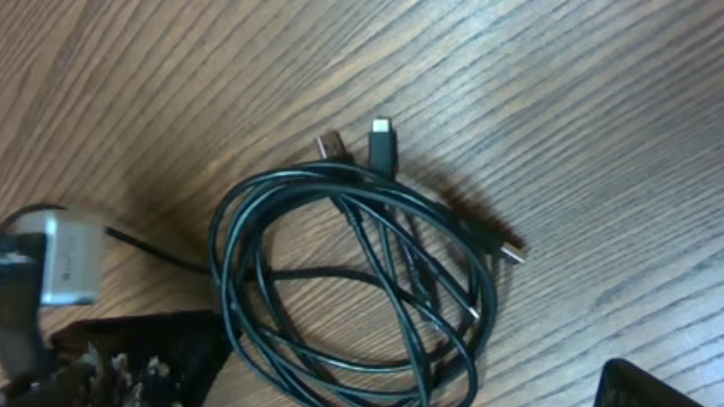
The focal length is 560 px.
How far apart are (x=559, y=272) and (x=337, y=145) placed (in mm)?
127

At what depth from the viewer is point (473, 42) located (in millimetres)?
249

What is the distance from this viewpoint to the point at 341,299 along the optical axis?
12.62 inches

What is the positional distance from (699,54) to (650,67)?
1.8 centimetres

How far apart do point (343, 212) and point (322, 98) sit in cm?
6.0

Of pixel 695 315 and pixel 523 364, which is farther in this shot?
pixel 523 364

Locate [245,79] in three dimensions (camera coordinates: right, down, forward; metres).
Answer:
(-0.062, -0.066, 0.296)

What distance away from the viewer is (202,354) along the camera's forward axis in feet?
0.98

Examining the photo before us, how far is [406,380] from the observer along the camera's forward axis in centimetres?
32.3

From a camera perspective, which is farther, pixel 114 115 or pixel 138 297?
pixel 138 297

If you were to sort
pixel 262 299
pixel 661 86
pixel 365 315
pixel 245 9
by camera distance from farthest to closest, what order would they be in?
pixel 262 299 > pixel 365 315 > pixel 245 9 > pixel 661 86

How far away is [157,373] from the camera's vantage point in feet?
0.86

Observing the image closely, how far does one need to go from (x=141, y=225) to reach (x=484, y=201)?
0.711ft

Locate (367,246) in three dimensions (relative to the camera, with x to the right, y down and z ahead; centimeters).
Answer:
(0.3, 2.2, 29.4)

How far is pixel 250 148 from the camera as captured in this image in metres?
0.31

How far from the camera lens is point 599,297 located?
26.7 cm

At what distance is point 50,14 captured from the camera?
0.33 meters

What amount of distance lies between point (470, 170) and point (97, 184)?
240mm

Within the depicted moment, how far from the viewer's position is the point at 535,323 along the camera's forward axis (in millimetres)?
284

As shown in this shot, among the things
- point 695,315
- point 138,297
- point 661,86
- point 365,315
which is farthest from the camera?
point 138,297

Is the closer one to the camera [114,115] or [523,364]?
[523,364]

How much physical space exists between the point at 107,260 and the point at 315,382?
163mm

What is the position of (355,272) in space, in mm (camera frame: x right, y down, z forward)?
(-4, 38, 311)
